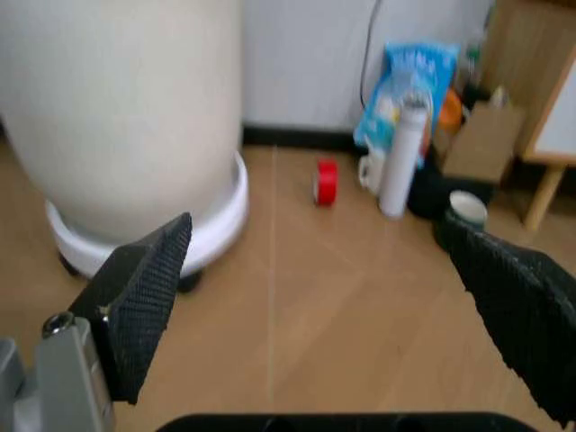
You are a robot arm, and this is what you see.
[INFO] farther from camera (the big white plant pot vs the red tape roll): red tape roll
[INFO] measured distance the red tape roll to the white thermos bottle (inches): 6.9
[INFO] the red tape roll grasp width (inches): 2.3
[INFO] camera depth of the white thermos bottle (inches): 28.2
